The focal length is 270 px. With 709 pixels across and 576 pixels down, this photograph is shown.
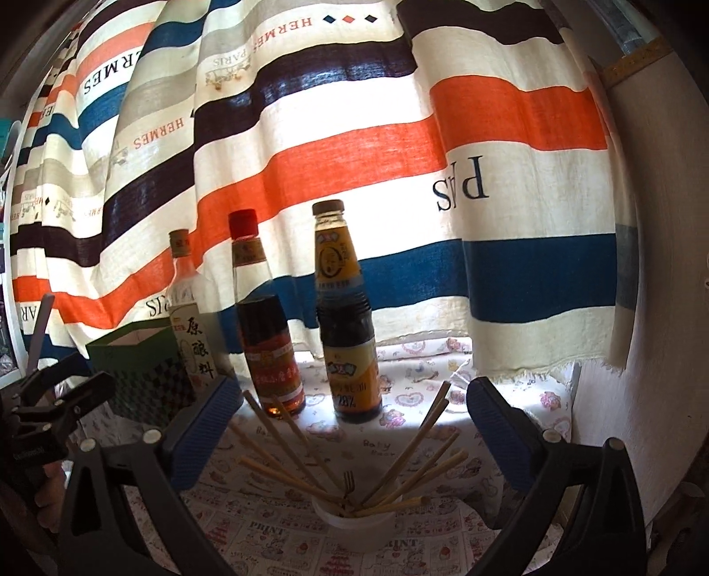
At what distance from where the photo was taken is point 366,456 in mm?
279

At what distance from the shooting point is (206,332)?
30.3cm

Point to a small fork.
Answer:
[349, 480]

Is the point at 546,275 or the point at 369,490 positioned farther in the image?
the point at 369,490

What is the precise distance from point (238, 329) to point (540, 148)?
368 mm

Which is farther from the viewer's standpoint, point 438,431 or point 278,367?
point 278,367

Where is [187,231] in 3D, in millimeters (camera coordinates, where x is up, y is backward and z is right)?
(87, -297, -213)

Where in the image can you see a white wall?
[642, 310]

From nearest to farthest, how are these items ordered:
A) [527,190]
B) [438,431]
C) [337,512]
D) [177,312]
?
[527,190] < [337,512] < [438,431] < [177,312]

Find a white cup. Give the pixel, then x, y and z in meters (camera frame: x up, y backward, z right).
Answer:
(354, 521), at (-0.211, -0.194, 0.002)

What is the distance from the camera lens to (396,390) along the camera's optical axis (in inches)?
13.76

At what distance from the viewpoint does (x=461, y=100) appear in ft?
0.523

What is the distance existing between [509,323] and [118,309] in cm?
54.9

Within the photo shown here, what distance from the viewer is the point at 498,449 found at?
0.238ft

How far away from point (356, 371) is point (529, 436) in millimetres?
222

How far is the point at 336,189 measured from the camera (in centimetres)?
27.1

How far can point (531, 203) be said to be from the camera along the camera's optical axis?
0.163 metres

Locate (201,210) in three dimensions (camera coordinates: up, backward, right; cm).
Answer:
(11.1, -29.0, -18.9)

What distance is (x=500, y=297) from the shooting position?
7.36 inches

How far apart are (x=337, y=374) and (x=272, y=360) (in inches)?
3.13
